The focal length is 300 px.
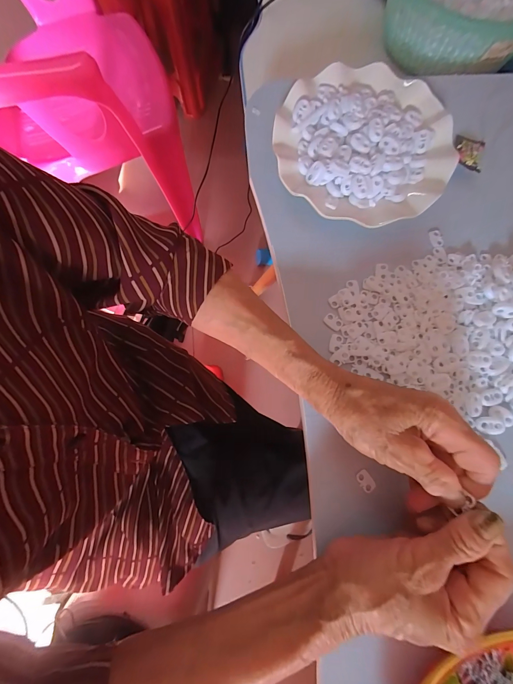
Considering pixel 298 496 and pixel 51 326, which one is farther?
pixel 298 496

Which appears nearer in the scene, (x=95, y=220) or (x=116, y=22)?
(x=95, y=220)

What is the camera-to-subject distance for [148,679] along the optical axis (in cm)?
19.7

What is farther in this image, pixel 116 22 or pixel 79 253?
pixel 116 22

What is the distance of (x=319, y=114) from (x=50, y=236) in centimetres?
28.0

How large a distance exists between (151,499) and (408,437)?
30.6 cm

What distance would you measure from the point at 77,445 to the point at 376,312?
0.294m

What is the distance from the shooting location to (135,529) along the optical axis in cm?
34.1

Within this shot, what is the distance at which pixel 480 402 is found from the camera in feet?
0.889

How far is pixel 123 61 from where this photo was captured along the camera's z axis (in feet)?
2.862

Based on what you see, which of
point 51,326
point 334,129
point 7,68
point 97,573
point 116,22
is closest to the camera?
point 51,326

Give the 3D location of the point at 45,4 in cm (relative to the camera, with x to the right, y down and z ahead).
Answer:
(-56.0, -89.5, 79.5)

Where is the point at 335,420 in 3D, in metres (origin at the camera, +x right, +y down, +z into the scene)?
(0.057, 0.057, 0.216)

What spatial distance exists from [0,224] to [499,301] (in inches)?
15.55

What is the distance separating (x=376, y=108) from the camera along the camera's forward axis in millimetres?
302

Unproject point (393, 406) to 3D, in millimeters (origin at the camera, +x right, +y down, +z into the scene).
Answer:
(92, 44, 202)

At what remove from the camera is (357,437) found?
0.681 feet

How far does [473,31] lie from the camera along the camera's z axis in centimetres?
35.1

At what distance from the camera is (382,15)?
44.3cm

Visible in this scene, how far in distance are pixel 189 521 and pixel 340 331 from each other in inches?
10.96

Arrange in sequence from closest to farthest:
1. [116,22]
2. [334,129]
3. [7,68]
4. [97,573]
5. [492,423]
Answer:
[492,423], [334,129], [97,573], [7,68], [116,22]

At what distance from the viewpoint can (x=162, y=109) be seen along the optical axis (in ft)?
3.156

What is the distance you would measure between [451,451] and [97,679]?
0.925ft
